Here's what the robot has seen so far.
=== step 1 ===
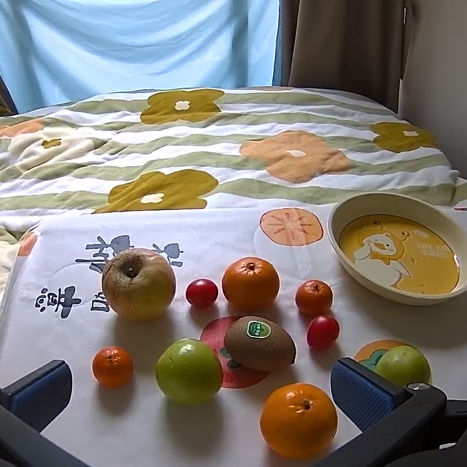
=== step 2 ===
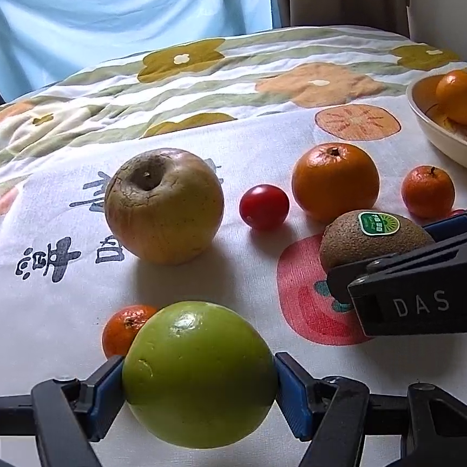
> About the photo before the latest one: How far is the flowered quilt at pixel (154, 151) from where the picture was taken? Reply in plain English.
107.0 cm or so.
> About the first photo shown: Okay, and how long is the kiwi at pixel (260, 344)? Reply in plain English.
It's 6.7 cm long.
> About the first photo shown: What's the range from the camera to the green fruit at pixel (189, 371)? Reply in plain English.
Looks like 31.4 cm.
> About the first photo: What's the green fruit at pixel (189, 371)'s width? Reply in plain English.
About 5.5 cm, judging by the image.
